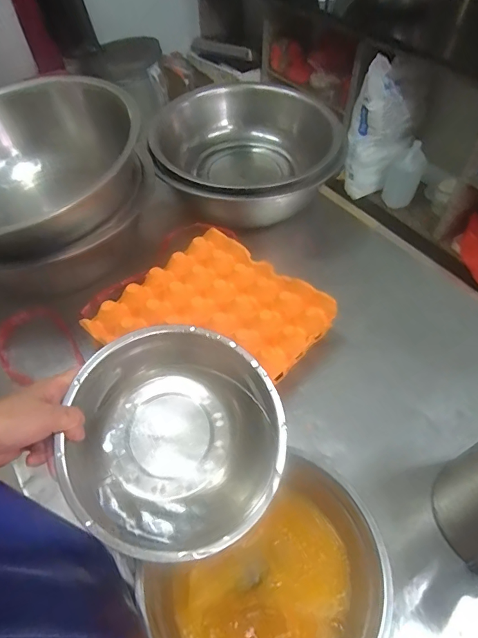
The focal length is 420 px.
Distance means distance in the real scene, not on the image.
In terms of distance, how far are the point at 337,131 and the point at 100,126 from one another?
490mm

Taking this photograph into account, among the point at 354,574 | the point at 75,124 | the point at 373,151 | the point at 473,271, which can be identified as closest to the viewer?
the point at 354,574

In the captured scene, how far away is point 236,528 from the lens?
1.348 ft

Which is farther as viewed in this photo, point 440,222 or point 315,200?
point 440,222

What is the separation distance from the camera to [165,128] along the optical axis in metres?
0.935

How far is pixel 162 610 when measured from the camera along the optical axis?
47.7 cm

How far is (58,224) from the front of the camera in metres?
0.683

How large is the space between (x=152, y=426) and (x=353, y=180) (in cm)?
193.0

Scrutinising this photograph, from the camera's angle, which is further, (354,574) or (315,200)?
(315,200)

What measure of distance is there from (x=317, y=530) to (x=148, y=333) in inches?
12.84

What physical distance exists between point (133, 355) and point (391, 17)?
6.527 ft

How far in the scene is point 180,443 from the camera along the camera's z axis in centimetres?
48.8

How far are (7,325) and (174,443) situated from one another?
456mm

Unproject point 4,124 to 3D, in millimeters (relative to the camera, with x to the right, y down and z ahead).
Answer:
(-467, -389, 843)

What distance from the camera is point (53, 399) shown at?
0.404 metres

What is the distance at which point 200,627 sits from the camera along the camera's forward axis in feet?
1.558

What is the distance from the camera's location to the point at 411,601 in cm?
51.2

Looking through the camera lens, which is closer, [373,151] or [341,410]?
[341,410]

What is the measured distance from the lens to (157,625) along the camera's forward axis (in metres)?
0.470

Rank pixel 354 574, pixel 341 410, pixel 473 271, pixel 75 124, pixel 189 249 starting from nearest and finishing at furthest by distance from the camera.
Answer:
1. pixel 354 574
2. pixel 341 410
3. pixel 189 249
4. pixel 75 124
5. pixel 473 271

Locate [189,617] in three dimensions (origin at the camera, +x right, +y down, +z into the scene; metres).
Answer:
(-0.056, 0.338, 0.477)

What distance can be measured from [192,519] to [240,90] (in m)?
0.946

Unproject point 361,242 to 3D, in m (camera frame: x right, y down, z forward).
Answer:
(0.261, -0.162, 0.898)
